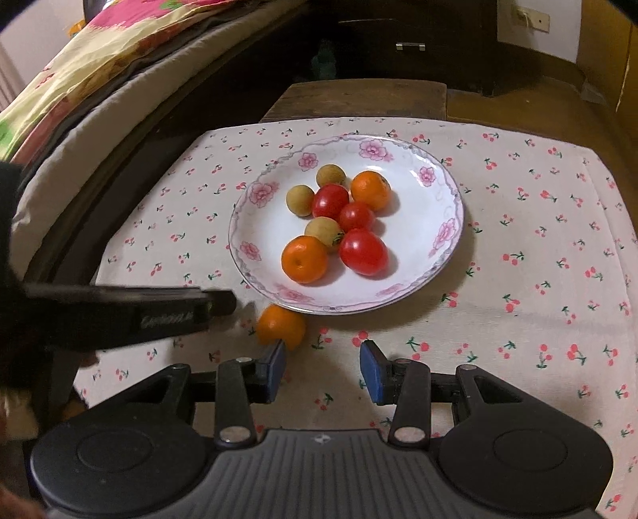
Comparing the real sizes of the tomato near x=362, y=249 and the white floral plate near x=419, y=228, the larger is the white floral plate.
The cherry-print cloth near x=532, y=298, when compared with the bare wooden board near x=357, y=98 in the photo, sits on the right.
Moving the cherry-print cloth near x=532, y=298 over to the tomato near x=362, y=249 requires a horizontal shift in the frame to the left.
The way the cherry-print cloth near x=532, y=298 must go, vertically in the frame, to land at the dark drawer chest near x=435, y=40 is up.
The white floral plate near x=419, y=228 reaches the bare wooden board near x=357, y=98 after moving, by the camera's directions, 2.4 centimetres to the left, 23.6 centimetres up and 16.7 centimetres forward.
